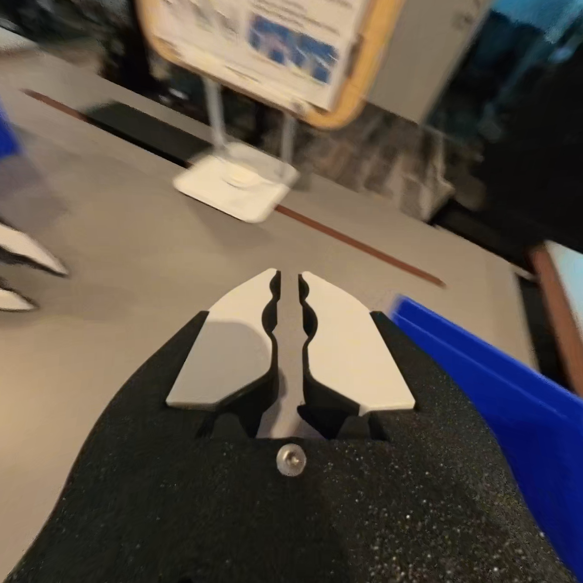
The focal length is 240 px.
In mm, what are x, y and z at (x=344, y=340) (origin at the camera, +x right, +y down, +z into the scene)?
(18, 16, 81)

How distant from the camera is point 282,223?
1.458 ft

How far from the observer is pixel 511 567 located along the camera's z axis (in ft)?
0.120

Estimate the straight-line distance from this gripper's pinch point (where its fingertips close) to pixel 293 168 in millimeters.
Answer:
482

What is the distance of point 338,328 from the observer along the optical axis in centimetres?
8.6

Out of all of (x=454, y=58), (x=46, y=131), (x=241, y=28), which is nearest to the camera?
(x=241, y=28)

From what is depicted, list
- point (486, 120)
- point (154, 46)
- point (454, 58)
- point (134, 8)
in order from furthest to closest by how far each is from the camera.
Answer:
point (486, 120), point (454, 58), point (134, 8), point (154, 46)

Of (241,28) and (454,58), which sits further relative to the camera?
(454,58)

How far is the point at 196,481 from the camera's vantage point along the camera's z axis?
4.5 centimetres

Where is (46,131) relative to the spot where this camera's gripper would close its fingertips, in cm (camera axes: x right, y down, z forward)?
(-45.0, -28.4, 30.6)

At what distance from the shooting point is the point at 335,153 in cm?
214.5

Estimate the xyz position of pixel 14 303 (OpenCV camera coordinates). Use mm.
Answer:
(-286, 12, 253)

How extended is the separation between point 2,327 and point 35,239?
13.0cm

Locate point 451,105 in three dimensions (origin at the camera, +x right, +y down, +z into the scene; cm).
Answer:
(193.5, -224.3, 295.5)

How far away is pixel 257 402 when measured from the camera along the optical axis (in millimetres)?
69

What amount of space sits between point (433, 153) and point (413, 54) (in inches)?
43.33

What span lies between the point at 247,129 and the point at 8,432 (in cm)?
232.3

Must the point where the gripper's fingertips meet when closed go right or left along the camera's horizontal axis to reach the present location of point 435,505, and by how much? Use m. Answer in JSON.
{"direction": "right", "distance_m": 0.025}

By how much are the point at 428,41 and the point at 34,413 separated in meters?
3.933

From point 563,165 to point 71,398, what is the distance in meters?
1.247

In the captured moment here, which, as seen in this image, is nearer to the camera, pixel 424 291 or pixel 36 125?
pixel 424 291

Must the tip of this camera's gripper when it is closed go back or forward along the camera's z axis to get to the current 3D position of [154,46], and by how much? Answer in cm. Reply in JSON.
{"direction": "forward", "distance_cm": 22.5}

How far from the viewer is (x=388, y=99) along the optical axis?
300.3cm

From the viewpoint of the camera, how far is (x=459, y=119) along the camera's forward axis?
9.937 ft

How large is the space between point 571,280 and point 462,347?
33.0cm

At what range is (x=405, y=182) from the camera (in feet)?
6.997
